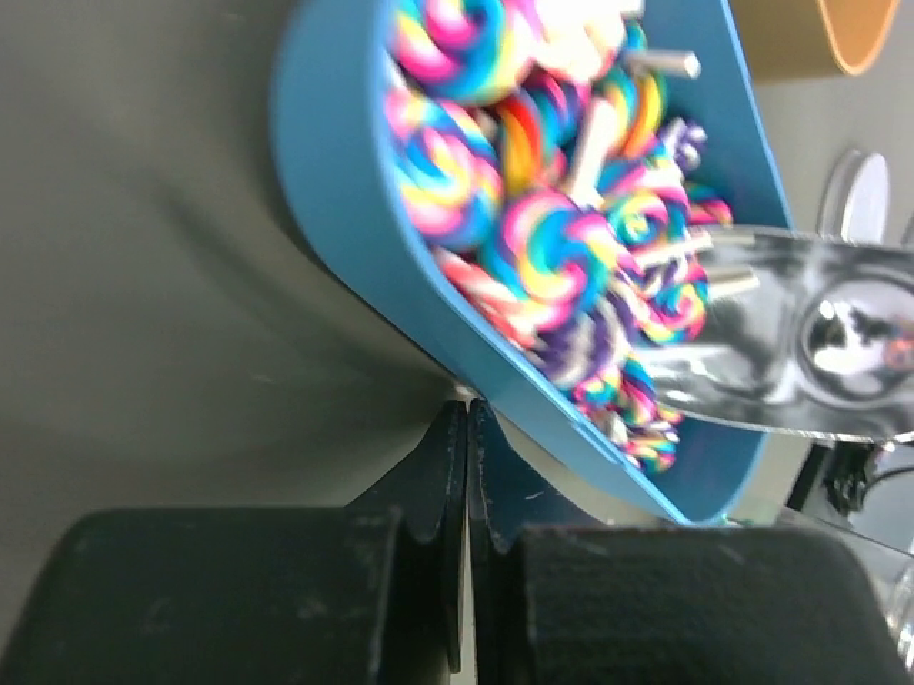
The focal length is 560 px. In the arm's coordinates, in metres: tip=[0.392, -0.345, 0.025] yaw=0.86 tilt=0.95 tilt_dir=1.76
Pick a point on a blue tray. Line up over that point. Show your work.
Blue tray: at (332, 149)
Going straight down, the gripper lands at: (467, 415)
Gap right in the image ~ -0.052 m
Gap up in the image ~ 0.058 m
Image right, in the arm's axes = (cos(yaw), sin(yaw)) = (cos(0.86), sin(0.86)) = (0.652, 0.758)
Image up, in the arm's axes = (-sin(yaw), cos(yaw)) = (-0.758, 0.652)
Move = gap right * image right + gap up * image up = -0.052 * (0.652, 0.758) + 0.058 * (-0.758, 0.652) = (-0.078, -0.002) m
Goal = tip + move = (0.392, -0.345) + (-0.078, -0.002) = (0.314, -0.347) m
Distance to move = sqrt((-0.078)**2 + (-0.002)**2) = 0.078 m
Lined up before the move (within 0.02 m)? 0.078 >= 0.02, so no
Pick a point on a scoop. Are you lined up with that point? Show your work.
Scoop: at (804, 356)
Going straight down, the gripper lands at: (467, 415)
Gap right in the image ~ 0.097 m
Gap up in the image ~ 0.010 m
Image right, in the arm's axes = (cos(yaw), sin(yaw)) = (cos(0.86), sin(0.86)) = (0.652, 0.758)
Image up, in the arm's axes = (-sin(yaw), cos(yaw)) = (-0.758, 0.652)
Move = gap right * image right + gap up * image up = 0.097 * (0.652, 0.758) + 0.010 * (-0.758, 0.652) = (0.056, 0.080) m
Goal = tip + move = (0.392, -0.345) + (0.056, 0.080) = (0.448, -0.265) m
Distance to move = sqrt(0.056**2 + 0.080**2) = 0.098 m
Lined up (within 0.02 m)? 0.098 >= 0.02, so no
